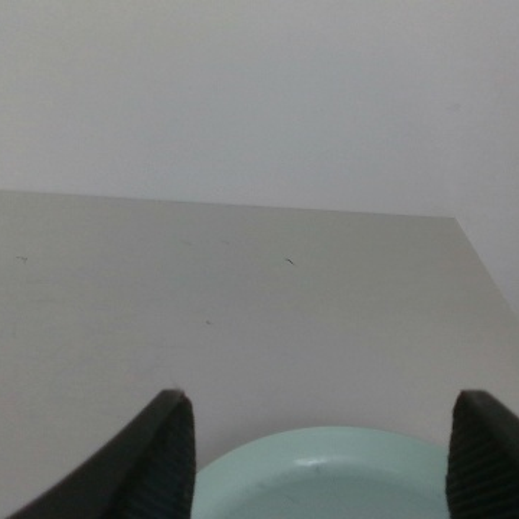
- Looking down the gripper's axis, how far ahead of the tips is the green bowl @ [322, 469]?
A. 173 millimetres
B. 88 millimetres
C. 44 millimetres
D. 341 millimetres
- A.
